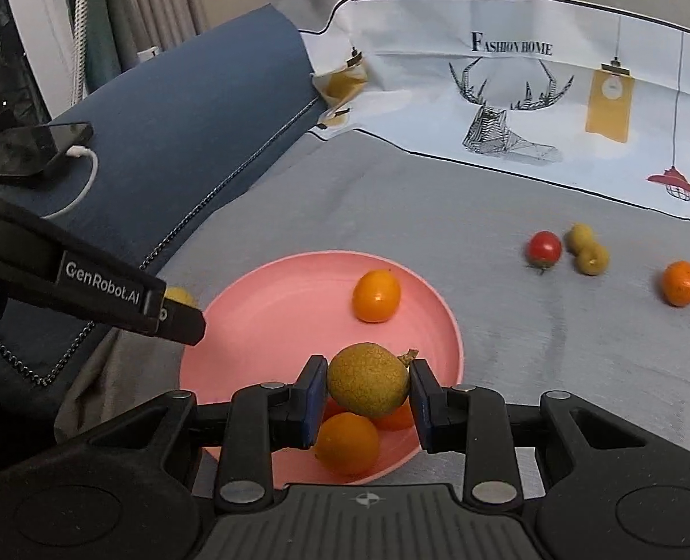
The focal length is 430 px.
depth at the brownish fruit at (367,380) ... 12.4 cm.
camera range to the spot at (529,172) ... 43.5 cm.
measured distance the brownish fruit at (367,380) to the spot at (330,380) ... 1.2 cm.
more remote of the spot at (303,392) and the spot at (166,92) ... The spot at (166,92).
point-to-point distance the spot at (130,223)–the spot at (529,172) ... 41.0 cm.
